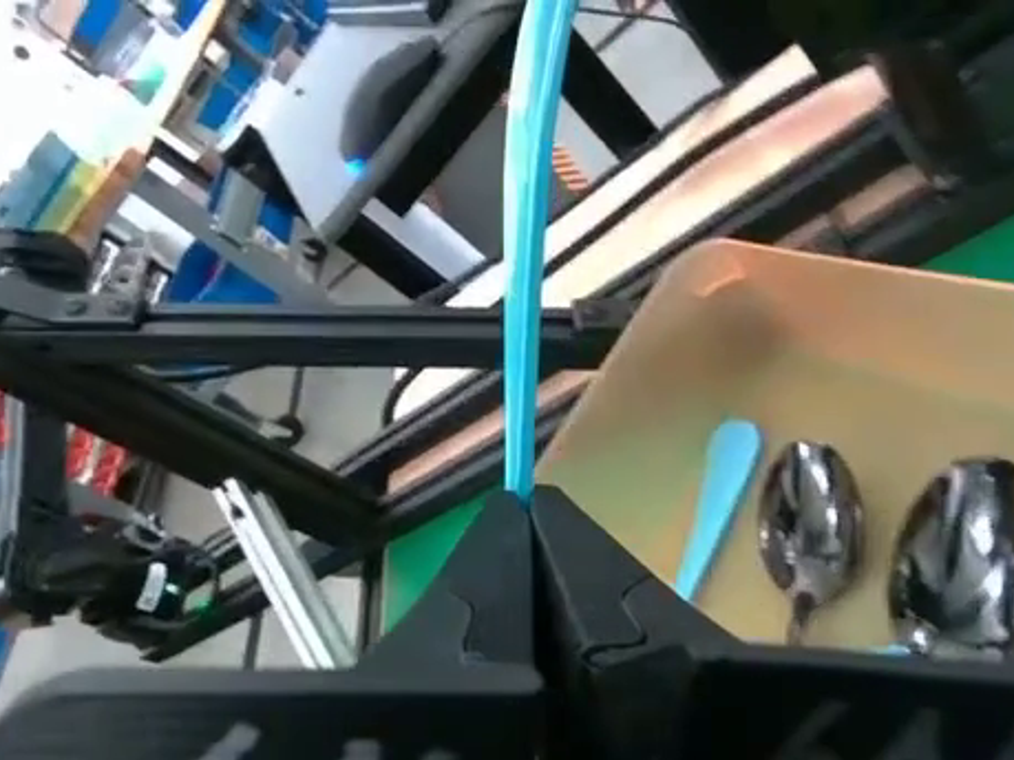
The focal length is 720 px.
End to end, the dark metal spoon @ [809, 511] spans about 6 cm.
From where the picture was taken, the dark metal spoon @ [809, 511] is about 23 cm away.
